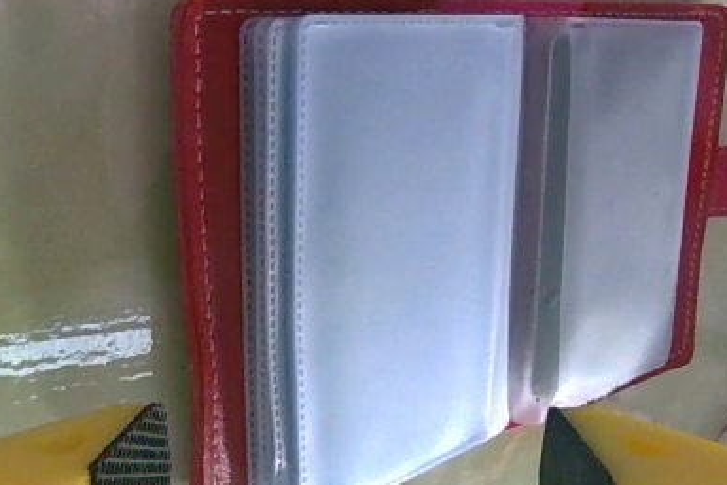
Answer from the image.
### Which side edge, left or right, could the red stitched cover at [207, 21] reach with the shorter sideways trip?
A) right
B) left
B

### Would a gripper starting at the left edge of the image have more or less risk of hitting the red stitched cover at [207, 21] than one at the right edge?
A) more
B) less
A

